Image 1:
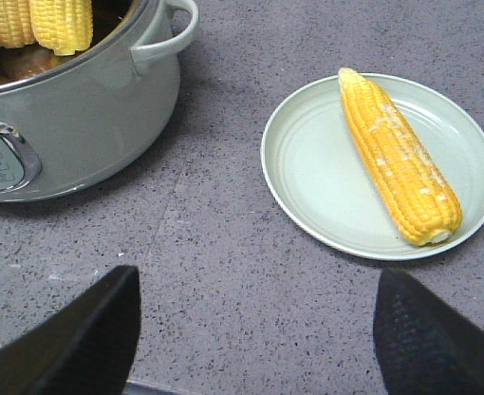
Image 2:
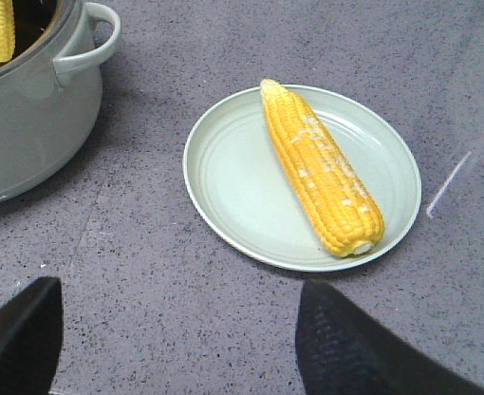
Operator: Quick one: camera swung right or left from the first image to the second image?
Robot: Right.
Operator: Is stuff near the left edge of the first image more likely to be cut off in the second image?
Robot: Yes.
